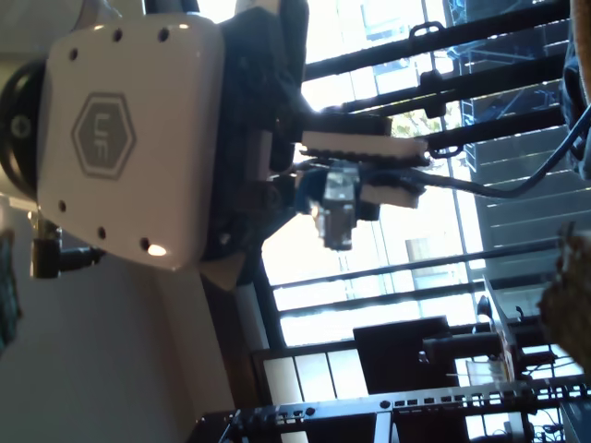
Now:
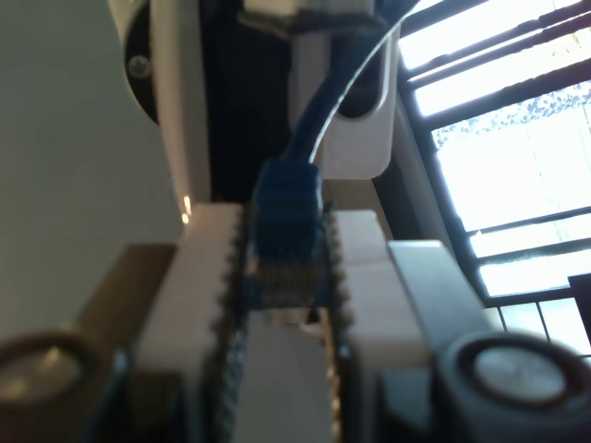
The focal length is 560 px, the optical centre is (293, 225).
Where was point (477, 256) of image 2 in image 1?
[279, 309]
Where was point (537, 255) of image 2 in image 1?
[328, 310]
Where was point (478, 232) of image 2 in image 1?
[280, 287]
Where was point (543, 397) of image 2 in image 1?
on the gripper
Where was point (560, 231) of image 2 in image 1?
[347, 289]
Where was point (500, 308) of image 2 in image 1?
[295, 358]
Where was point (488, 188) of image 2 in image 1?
[291, 247]
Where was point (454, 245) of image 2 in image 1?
[258, 298]
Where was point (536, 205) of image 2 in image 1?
[329, 265]
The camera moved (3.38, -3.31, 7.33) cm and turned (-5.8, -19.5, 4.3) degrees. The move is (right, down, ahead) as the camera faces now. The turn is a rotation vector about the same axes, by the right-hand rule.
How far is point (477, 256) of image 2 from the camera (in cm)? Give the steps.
Match in image 1: (279, 309)
Lens distortion: small
With the camera's turn undone = (279, 309) rotated by (5.8, 19.5, -4.3) degrees = (479, 248)
Disparity in y = 248 - 256 = -8 px, too small to triangulate
Depth by eye ≈ 253.1 cm
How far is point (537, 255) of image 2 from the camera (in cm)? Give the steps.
Match in image 1: (328, 310)
Lens distortion: small
With the camera's turn undone = (328, 310) rotated by (5.8, 19.5, -4.3) degrees = (535, 246)
Disparity in y = 246 - 255 = -9 px, too small to triangulate
Depth by eye ≈ 242.6 cm
